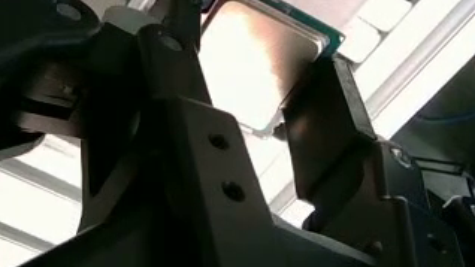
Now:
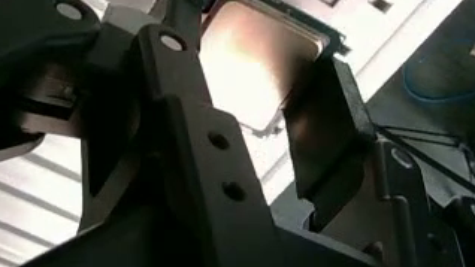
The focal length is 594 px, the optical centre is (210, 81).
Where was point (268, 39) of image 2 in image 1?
moved
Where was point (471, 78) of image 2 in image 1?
[474, 96]
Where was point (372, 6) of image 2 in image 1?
hidden
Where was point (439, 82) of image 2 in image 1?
[440, 101]
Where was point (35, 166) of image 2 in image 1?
out of view
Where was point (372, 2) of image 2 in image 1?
hidden
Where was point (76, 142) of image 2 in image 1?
out of view
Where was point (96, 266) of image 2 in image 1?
on the gripper
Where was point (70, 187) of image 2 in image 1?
out of view
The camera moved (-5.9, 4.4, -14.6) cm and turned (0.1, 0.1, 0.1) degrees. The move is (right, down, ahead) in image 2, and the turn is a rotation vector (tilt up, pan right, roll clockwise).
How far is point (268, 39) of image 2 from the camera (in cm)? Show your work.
In image 1: it moved, so can't triangulate
Estimated depth ≈ 14.7 cm
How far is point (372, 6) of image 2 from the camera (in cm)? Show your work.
In image 1: hidden, so can't triangulate
Estimated depth ≈ 38.9 cm
